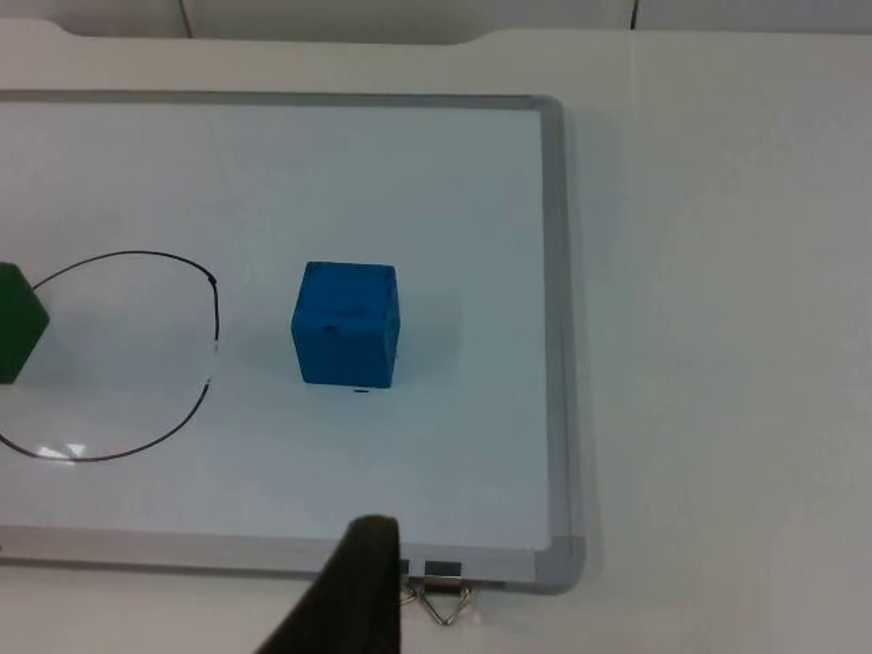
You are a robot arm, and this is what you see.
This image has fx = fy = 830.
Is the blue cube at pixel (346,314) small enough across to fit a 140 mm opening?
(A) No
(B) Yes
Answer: B
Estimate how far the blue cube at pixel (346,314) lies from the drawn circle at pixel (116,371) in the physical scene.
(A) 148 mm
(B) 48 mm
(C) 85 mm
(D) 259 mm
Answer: A
